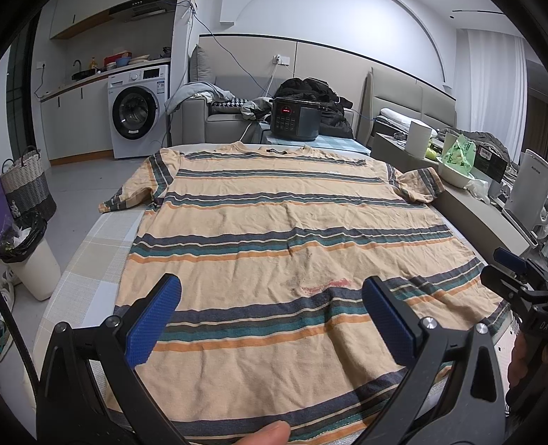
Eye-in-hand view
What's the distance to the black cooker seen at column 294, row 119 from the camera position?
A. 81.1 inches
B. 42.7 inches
B
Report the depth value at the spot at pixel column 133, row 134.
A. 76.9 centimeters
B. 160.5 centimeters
B
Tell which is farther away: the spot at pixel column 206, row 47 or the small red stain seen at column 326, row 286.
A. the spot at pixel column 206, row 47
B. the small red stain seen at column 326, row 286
A
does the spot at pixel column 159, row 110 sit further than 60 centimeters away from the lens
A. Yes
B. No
A
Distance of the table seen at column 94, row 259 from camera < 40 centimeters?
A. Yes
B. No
A
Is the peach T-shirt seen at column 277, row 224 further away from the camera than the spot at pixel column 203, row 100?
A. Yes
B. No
B
